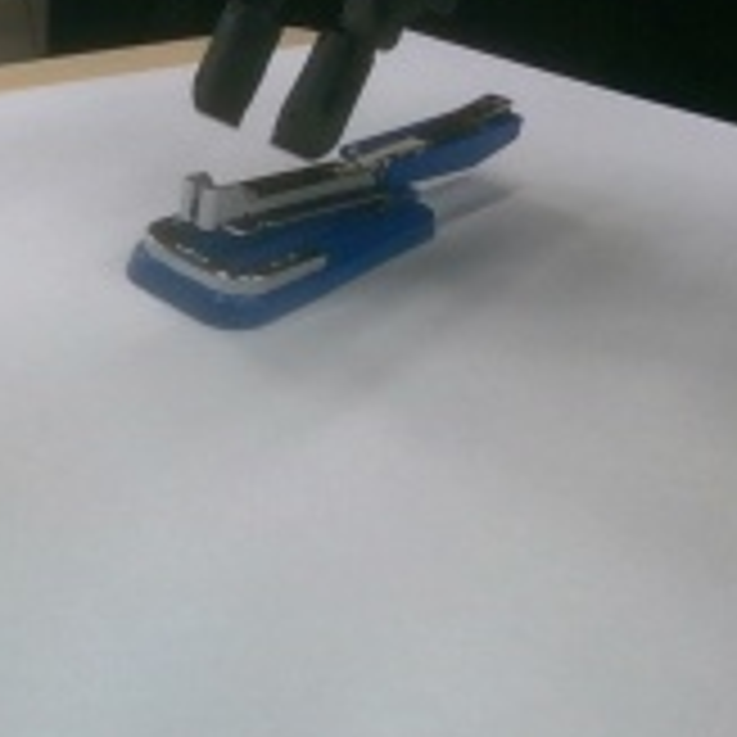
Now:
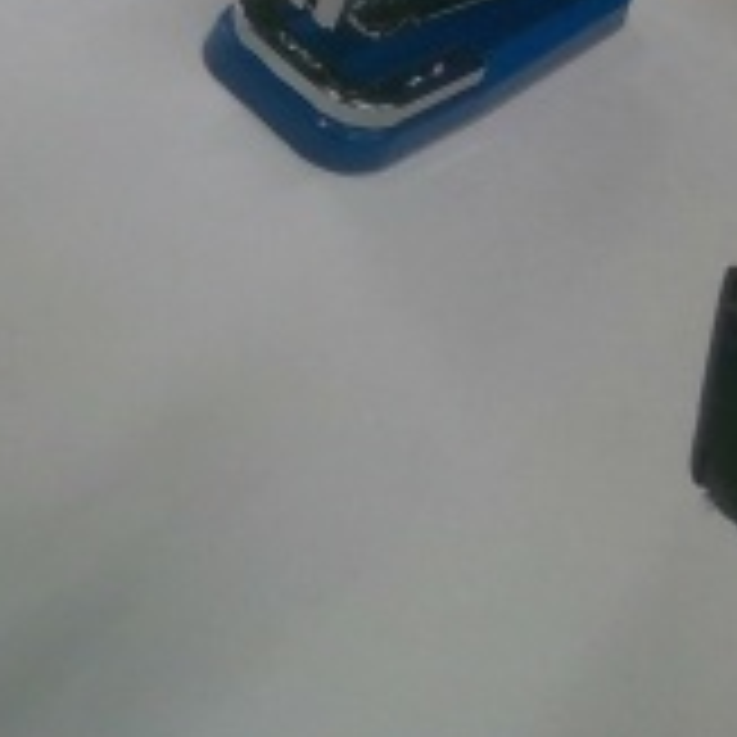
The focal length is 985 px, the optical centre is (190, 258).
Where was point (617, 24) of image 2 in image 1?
[428, 232]
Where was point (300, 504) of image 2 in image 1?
[227, 512]
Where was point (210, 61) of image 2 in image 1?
[129, 273]
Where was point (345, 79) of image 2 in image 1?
[229, 265]
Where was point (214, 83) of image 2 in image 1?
[132, 286]
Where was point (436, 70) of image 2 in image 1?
[290, 255]
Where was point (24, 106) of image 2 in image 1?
out of view
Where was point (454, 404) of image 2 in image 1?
[334, 451]
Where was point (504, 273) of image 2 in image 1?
[362, 377]
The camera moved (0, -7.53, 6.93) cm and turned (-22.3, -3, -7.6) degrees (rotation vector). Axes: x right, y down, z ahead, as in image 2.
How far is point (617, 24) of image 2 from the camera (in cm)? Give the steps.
Same point in image 1: (428, 232)
Lens distortion: small
With the camera's turn undone = (428, 232) rotated by (22.3, 3, 7.6) degrees = (536, -138)
Parallax in y = -138 - 24 = -162 px
Pixels from centre = -138 - 258 = -396 px
Depth = (focal length * move down - pixels from centre * move ahead) / parallax = (985 * (-7.53) - (-396) * 6.93) / (-162) = (-7417.05 - (-2744.28)) / (-162) = -4672.77 / (-162) = 28.8 cm
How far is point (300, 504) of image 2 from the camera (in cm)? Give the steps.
Same point in image 1: (227, 512)
Lens distortion: small
With the camera's turn undone = (227, 512) rotated by (22.3, 3, 7.6) degrees = (270, 130)
Parallax in y = 130 - 504 = -374 px
Pixels from centre = 130 - 258 = -128 px
Depth = (focal length * move down - pixels from centre * move ahead) / parallax = (985 * (-7.53) - (-128) * 6.93) / (-374) = (-7417.05 - (-887.04)) / (-374) = -6530.01 / (-374) = 17.5 cm
